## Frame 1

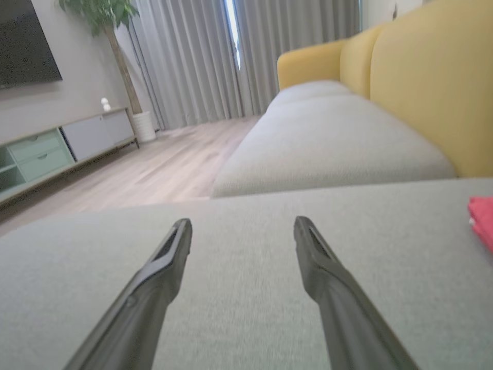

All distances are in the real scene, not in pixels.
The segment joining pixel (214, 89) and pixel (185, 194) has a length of 104.5 inches.
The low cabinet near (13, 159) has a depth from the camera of 67.9 inches.
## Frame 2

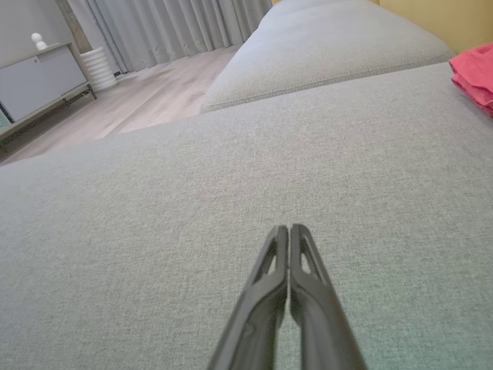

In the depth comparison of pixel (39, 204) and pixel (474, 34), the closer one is pixel (39, 204).
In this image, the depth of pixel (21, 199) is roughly 15.0 inches.
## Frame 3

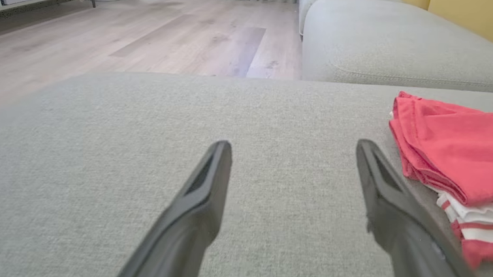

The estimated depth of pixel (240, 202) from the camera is 9.4 inches.
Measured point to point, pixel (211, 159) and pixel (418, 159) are 8.1 inches apart.
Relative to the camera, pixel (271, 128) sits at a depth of 12.7 inches.
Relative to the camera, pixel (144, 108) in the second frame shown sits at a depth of 88.6 inches.
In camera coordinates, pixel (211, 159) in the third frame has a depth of 3.8 inches.
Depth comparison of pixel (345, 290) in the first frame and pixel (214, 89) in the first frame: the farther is pixel (214, 89) in the first frame.
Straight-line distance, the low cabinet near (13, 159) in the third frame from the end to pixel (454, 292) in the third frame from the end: 94.4 inches.
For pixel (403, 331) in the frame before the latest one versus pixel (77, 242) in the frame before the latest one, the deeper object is pixel (77, 242) in the frame before the latest one.
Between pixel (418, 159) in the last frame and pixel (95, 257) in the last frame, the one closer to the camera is pixel (95, 257) in the last frame.
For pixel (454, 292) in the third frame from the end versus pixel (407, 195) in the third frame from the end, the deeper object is pixel (407, 195) in the third frame from the end.
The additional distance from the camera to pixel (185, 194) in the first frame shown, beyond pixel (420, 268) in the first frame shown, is 49.2 inches.
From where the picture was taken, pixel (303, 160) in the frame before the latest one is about 10.4 inches away.
